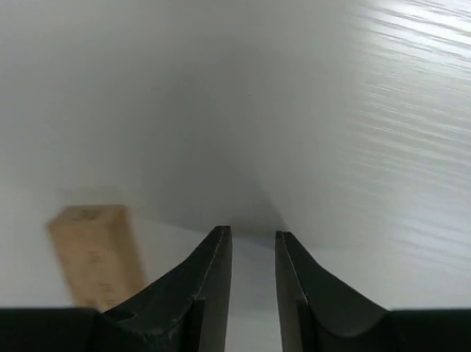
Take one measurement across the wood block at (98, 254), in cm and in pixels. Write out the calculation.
True size ≈ 2.7 cm
Edge pixels: (62, 266), (133, 243)
Apparent size = √((133 - 62)² + (266 - 243)²) = 75 px
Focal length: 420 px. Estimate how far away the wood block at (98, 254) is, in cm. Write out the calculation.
Depth = focal length × true size / apparent size = 420 × 2.7 / 75 = 15.1 cm
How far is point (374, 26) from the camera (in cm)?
11.7
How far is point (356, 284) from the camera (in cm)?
15.4
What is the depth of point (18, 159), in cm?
15.0
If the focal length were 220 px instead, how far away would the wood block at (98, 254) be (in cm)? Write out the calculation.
Depth = focal length × true size / apparent size = 220 × 2.7 / 75 = 7.9 cm
